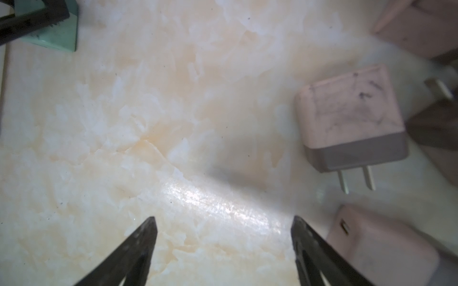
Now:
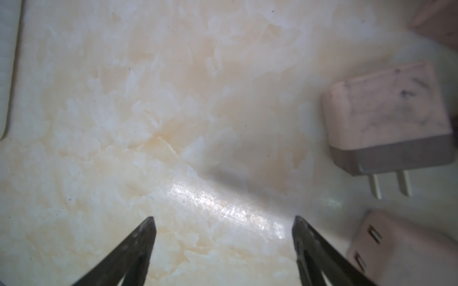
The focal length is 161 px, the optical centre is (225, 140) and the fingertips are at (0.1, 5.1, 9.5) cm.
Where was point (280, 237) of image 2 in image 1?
[262, 233]
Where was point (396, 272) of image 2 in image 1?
[361, 261]
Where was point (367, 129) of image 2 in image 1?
[330, 129]
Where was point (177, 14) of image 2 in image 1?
[160, 21]
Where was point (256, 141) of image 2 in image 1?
[237, 142]
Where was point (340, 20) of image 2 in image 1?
[311, 26]
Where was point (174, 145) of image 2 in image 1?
[160, 148]
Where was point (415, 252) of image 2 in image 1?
[377, 242]
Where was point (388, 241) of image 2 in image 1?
[355, 232]
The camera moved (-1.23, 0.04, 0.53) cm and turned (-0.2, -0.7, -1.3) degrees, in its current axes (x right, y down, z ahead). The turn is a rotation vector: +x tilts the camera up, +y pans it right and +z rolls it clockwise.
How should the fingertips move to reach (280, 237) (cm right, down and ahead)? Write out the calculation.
Match in image 1: (262, 233)
Lens distortion: small
Corrected for the turn = (262, 233) rotated by (0.2, 0.7, 1.3) degrees = (262, 233)
Disparity in x = 262 − 280 = -18 px
Pixels from centre = 262 − 225 = 37 px
Depth = (focal length × move right − pixels from centre × move ahead) / disparity = (161 × (-1.23) − 37 × 0.53) / (-18) = (-198.03 − 19.61) / (-18) = -217.64 / (-18) = 12.1 cm
Right of the camera ≈ 4.2 cm
Down from the camera ≈ 6.8 cm
Offset = (right, down, depth) − fingertips = (4.2, 6.8, 12.1) − (0.1, 5.1, 9.5) = (4.1, 1.7, 2.6) cm
Would closing now pinch that exact spot? no
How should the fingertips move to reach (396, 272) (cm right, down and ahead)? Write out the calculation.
Match in image 1: (361, 261)
Lens distortion: small
Corrected for the turn = (361, 261) rotated by (0.2, 0.7, 1.3) degrees = (361, 264)
Disparity in x = 361 − 396 = -35 px
Pixels from centre = 361 − 225 = 136 px
Depth = (focal length × move right − pixels from centre × move ahead) / disparity = (161 × (-1.23) − 136 × 0.53) / (-35) = (-198.03 − 72.08) / (-35) = -270.11 / (-35) = 7.7 cm
Right of the camera ≈ 8.2 cm
Down from the camera ≈ 6.0 cm
Offset = (right, down, depth) − fingertips = (8.2, 6.0, 7.7) − (0.1, 5.1, 9.5) = (8.1, 0.9, -1.8) cm
Would closing now pinch that exact spot? no
